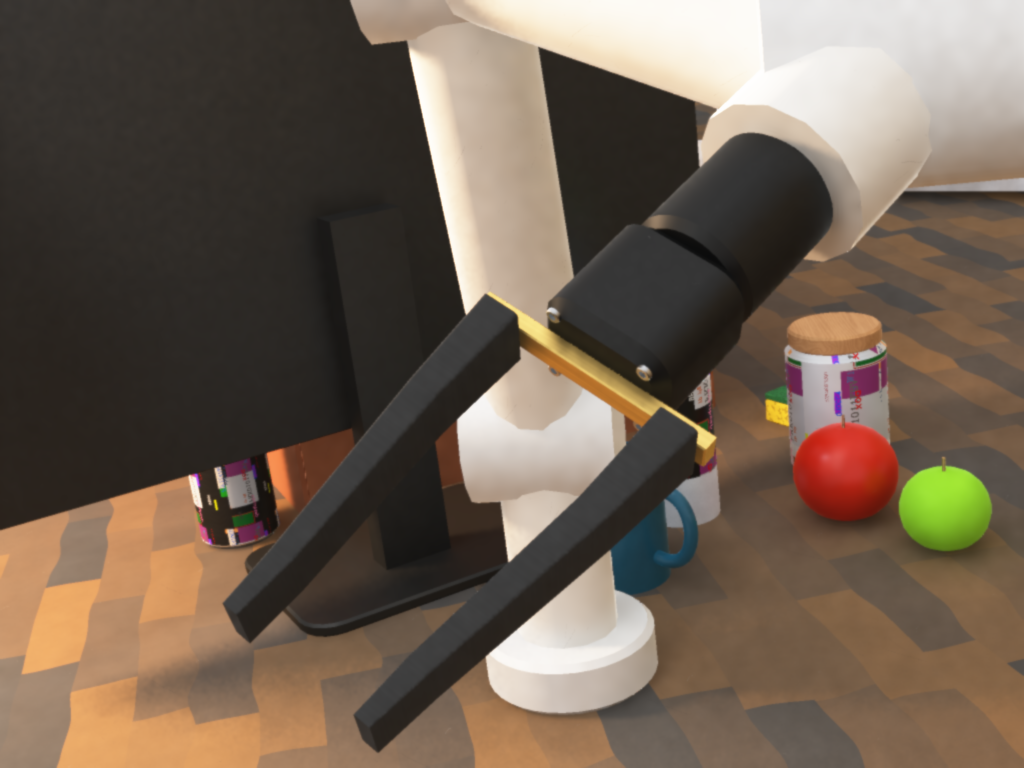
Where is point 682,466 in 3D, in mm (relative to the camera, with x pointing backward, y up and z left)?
(-395, -24, -50)

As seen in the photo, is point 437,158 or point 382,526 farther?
point 382,526

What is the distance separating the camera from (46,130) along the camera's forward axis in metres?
0.868

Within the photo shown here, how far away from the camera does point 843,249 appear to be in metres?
0.456

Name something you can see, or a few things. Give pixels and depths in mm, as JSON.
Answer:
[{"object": "monitor", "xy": [258, 259], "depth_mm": 956}]

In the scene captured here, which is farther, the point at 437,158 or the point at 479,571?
the point at 479,571

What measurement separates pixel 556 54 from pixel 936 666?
20.53 inches

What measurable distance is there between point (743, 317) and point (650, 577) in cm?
56.2

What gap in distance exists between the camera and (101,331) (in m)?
0.914

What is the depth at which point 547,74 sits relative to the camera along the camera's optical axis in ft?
3.396

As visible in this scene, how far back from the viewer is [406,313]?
3.255ft

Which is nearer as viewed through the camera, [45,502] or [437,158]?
[437,158]

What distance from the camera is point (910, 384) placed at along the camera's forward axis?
130.7 centimetres

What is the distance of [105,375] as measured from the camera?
92.2 cm

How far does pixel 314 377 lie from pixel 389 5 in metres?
0.415

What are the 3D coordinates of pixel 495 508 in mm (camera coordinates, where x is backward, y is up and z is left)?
(-1119, -102, 14)

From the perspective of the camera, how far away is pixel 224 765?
0.824 m

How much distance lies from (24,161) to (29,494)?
0.222m
